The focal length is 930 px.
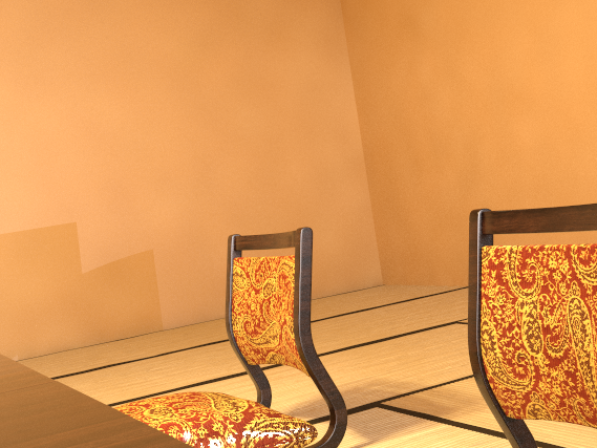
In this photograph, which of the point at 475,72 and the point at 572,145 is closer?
the point at 572,145

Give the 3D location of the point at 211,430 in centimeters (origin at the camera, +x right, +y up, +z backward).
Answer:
(-19, -45, -210)

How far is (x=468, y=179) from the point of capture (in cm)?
512

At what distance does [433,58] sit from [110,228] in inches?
82.0

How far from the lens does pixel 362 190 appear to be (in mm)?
6094

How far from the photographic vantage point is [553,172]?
4495mm

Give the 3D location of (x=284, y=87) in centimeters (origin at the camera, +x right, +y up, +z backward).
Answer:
(-9, 87, -588)

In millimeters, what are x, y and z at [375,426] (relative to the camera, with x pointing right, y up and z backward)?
(201, -527, -2450)

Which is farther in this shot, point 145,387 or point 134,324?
point 134,324

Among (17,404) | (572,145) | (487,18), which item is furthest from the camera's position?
(487,18)

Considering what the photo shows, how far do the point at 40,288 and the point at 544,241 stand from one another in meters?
2.71

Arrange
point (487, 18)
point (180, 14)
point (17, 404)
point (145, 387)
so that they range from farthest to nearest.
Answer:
1. point (180, 14)
2. point (487, 18)
3. point (145, 387)
4. point (17, 404)

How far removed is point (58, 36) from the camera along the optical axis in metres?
5.29

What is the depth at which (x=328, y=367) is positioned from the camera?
11.2 feet

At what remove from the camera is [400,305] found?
16.0 feet

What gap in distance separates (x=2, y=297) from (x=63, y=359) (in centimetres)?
54

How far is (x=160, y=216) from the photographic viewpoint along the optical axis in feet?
18.0

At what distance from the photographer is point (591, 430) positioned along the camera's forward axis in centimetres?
209

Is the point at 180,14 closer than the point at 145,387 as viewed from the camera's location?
No

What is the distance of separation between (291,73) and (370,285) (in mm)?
1469

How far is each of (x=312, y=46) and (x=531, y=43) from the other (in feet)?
6.06

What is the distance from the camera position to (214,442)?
208cm

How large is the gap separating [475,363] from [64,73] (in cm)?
417
